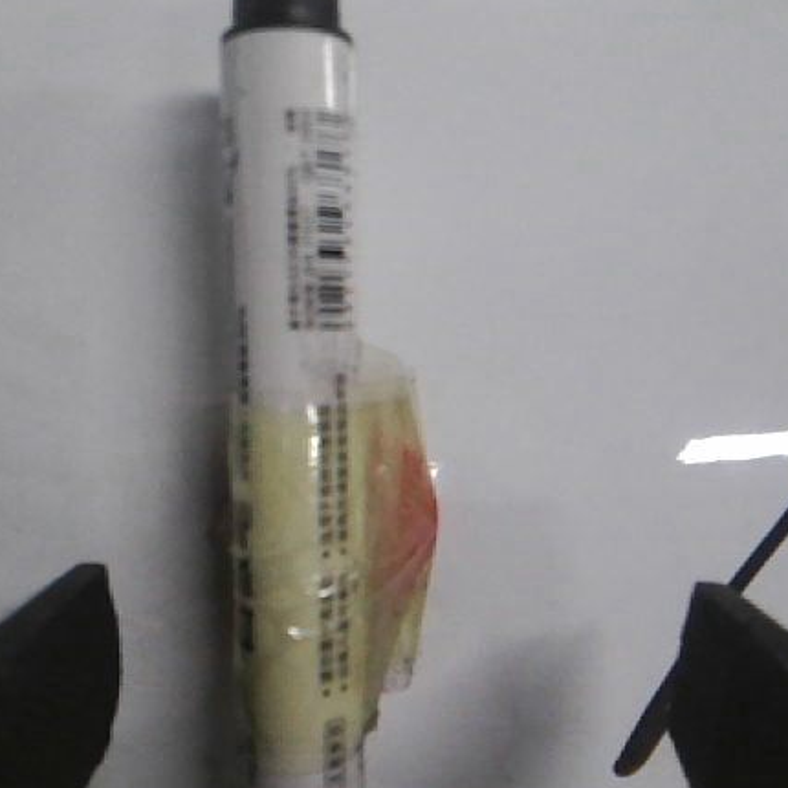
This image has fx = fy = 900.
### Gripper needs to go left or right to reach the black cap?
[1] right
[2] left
[2] left

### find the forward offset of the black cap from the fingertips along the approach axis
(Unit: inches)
0.3 inches.

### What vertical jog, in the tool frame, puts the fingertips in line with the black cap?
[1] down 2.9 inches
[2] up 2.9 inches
[2] up 2.9 inches

